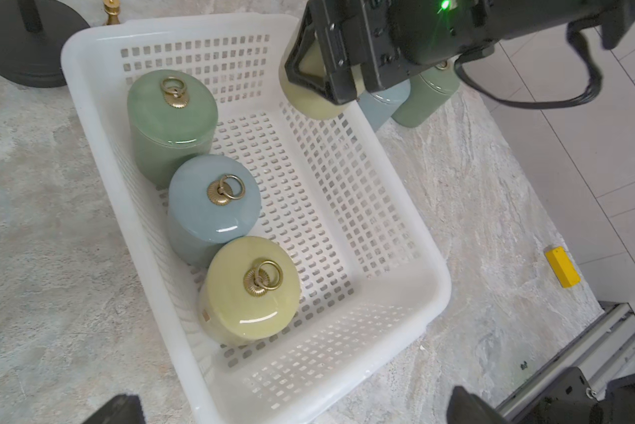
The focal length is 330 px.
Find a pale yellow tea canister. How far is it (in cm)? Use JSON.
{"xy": [311, 102], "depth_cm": 29.8}
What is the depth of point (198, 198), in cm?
28.8
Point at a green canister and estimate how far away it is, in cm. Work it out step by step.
Location: (172, 120)
Edges: (131, 133), (217, 122)
Size in the image = √((217 − 131)² + (133 − 122)²) = 87 px
Physical size ≈ 7.6 cm
Distance from the camera = focal length × physical size / size in the image = 330 × 7.6 / 87 = 28.8 cm
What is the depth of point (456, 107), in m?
0.608
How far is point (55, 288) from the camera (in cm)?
30.0
